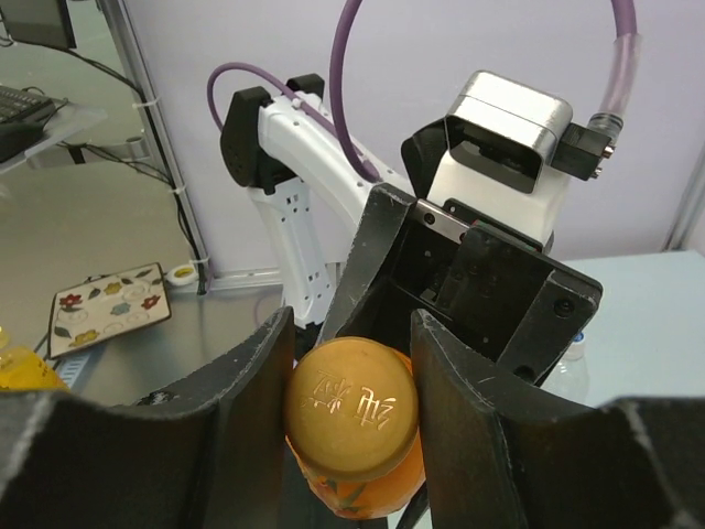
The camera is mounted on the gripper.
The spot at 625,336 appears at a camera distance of 71.1 centimeters.
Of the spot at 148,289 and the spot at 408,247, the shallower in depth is the spot at 408,247.
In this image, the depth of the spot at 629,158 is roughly 82.1 centimeters.
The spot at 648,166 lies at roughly 83.3 centimeters from the camera.
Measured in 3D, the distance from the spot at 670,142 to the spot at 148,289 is 105.7 centimeters.
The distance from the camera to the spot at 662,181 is 85.1 centimeters.
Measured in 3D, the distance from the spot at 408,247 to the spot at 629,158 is 80.7 centimeters.
